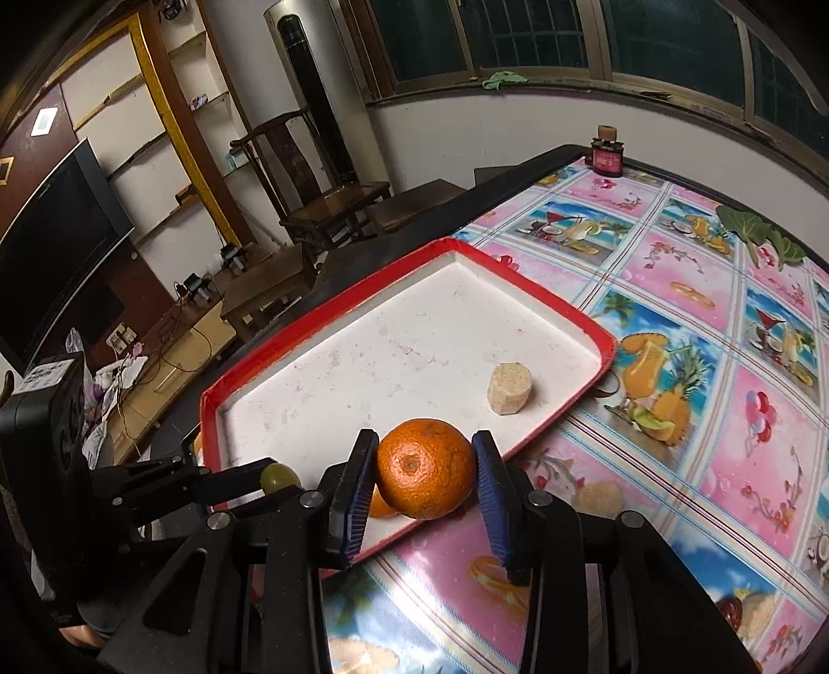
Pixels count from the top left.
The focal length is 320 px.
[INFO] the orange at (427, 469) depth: 98 millimetres
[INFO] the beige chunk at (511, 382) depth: 189 millimetres
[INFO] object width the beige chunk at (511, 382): 25 millimetres
